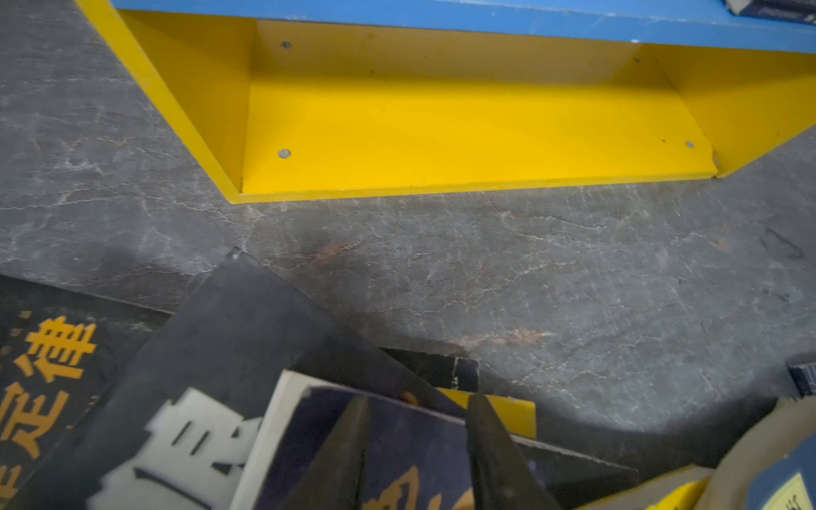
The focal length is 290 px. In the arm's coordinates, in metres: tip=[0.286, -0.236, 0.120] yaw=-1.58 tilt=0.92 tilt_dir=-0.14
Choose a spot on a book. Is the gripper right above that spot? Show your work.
Book: at (417, 459)
Where the gripper would land: (401, 412)
Error right in the picture ≈ 0.008 m
Error up in the picture ≈ -0.016 m
Picture right, in the arm's axes = (cos(yaw), sin(yaw)) = (cos(-1.58), sin(-1.58)) = (-0.009, -1.000)
Picture up, in the arm's axes = (-sin(yaw), cos(yaw)) = (1.000, -0.009)
Move = error right × picture right + error up × picture up = 0.008 × (-0.009, -1.000) + (-0.016) × (1.000, -0.009) = (-0.016, -0.008) m
New position = tip + move = (0.286, -0.236) + (-0.016, -0.008) = (0.270, -0.244) m
Distance to move = √((-0.016)² + (-0.008)²) = 0.018 m
Lined up (within 0.02 m)? 0.018 < 0.02, so yes
